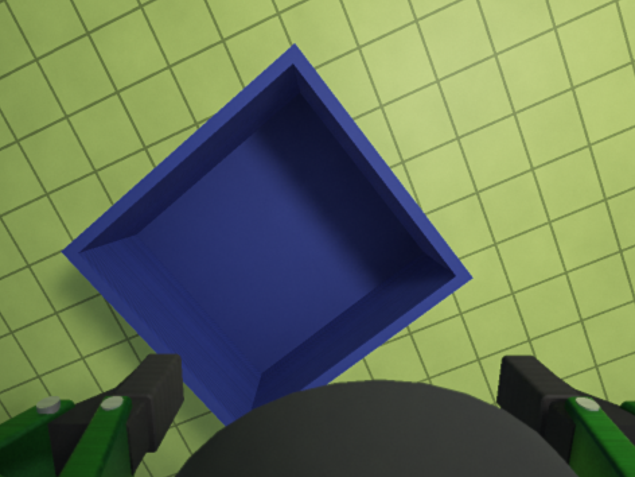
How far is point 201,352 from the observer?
227mm

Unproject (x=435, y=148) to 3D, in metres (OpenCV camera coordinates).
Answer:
(0.081, -0.062, 0.247)

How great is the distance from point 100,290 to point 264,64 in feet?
0.567

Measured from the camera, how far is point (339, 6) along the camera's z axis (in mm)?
232

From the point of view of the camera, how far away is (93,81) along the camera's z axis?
241 millimetres

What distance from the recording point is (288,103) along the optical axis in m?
0.239

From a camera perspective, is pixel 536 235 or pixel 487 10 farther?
pixel 536 235

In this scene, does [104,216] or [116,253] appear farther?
[116,253]

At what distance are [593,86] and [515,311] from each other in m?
0.161

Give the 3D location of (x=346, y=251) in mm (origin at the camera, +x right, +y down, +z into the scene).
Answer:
(21, 9, 256)

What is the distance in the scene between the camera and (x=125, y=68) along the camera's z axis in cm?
23.9

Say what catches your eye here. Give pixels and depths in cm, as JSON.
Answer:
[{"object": "bin", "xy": [268, 247], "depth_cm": 25.6}]

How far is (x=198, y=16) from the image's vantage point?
0.233 m

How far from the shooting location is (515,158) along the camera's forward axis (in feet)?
0.811

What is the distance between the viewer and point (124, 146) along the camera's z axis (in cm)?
24.8

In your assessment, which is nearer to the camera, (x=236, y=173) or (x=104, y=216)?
(x=104, y=216)

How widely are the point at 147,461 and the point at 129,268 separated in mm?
179

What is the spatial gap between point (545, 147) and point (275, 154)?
0.608ft
